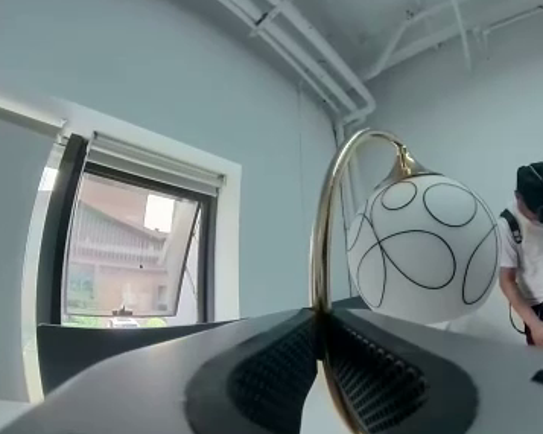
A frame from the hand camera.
- Is the point at (473, 370) in front of the point at (327, 351), as seen from the camera?
[A] Yes
[B] No
- [A] Yes
- Could you tell me how far apart the point at (356, 326) and the point at (402, 384) really are?
[A] 0.030 m
[B] 0.014 m
- [A] 0.030 m
- Guess how far the point at (356, 326) is from the lens.
[A] 0.084 m
[B] 0.039 m
- [A] 0.084 m
- Report the depth value at the point at (417, 338).
[A] 0.067 m
[B] 0.046 m
- [A] 0.067 m
